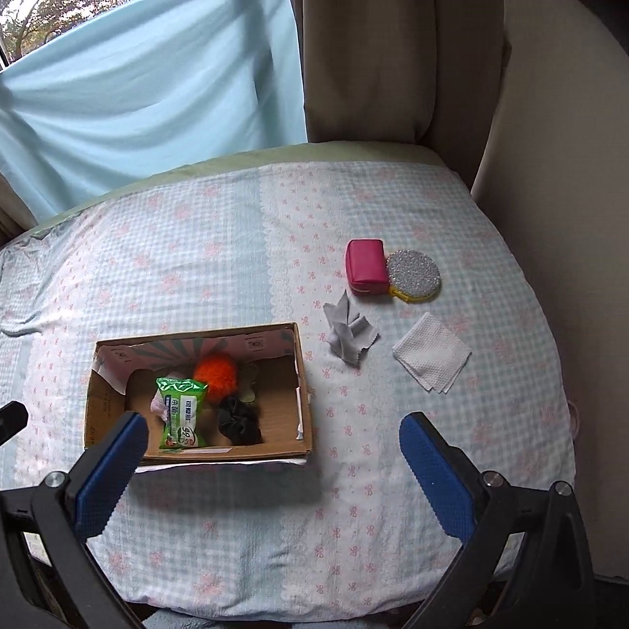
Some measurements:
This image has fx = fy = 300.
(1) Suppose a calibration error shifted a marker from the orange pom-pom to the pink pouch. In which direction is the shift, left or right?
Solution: right
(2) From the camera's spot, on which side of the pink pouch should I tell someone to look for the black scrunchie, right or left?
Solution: left
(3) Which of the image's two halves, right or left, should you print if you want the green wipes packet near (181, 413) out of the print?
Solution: right
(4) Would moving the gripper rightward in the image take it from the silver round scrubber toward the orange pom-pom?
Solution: no
